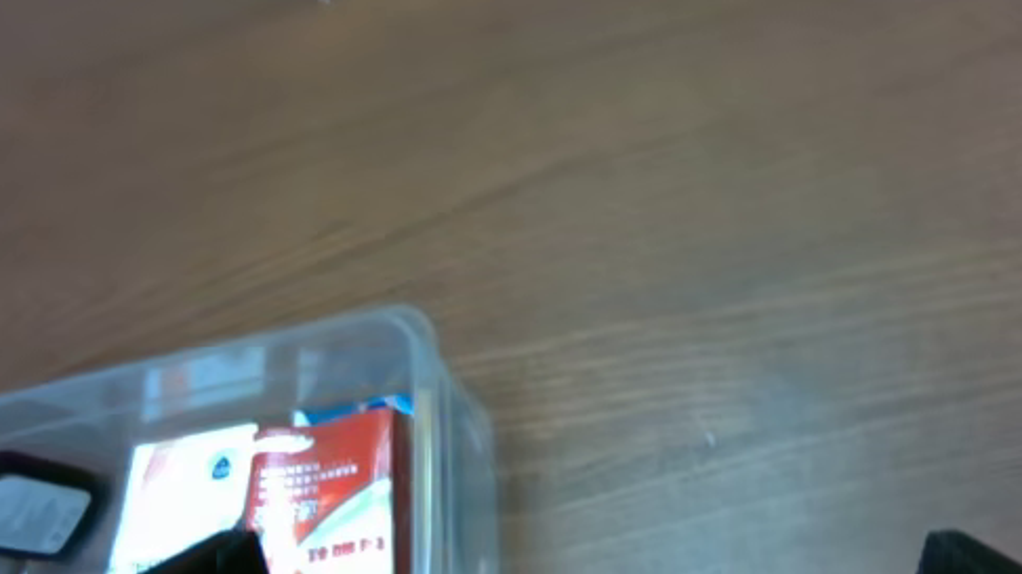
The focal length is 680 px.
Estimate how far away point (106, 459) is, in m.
0.406
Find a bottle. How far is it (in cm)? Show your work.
Pixel: (9, 503)
Edge pixels: (8, 453), (8, 556)
Apparent span = 556 − 453 = 103 px
Real span ≈ 5.5 cm
Depth = focal length × real span ÷ apparent span = 680 × 5.5 ÷ 103 = 36.3 cm
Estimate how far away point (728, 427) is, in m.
0.330
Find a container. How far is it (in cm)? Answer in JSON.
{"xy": [356, 356], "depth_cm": 32.6}
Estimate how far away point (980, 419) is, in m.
0.302
